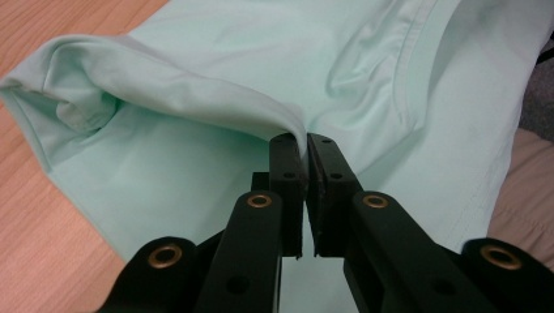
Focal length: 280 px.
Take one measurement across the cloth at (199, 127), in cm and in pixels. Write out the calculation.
Real size ≈ 27.8 cm
Edges: (23, 132), (516, 120)
Apparent size = √((516 - 23)² + (132 - 120)²) = 493 px
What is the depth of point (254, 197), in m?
0.077
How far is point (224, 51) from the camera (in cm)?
17.2
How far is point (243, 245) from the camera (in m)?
0.061
